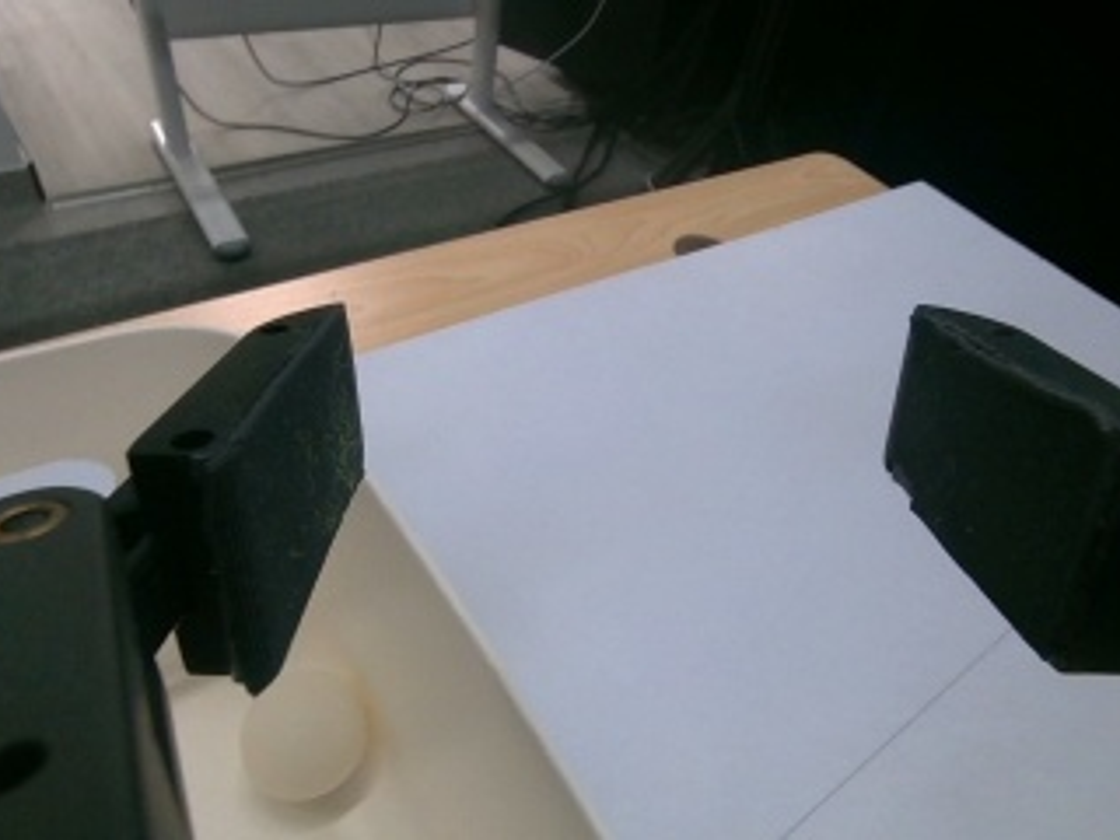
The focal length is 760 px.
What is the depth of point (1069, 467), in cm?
7.9
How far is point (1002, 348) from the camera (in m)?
0.09
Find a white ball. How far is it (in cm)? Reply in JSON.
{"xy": [306, 736], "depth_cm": 26.5}
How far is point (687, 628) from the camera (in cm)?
32.8
